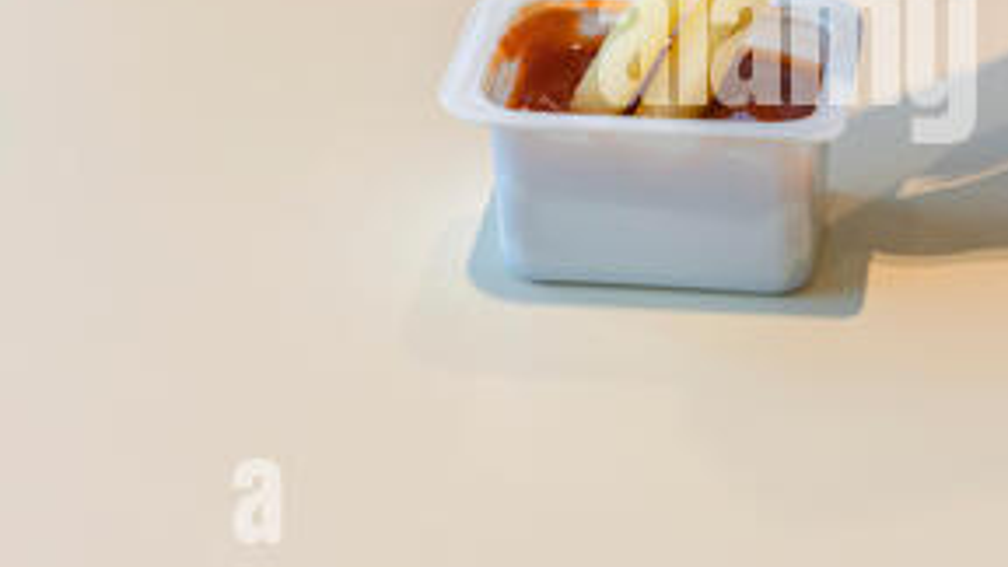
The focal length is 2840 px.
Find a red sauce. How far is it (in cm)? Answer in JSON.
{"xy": [579, 40], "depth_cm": 42.7}
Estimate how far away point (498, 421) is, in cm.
38.5
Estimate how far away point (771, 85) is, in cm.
41.6
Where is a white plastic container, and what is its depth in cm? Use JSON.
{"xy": [656, 166], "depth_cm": 39.5}
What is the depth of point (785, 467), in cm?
38.0
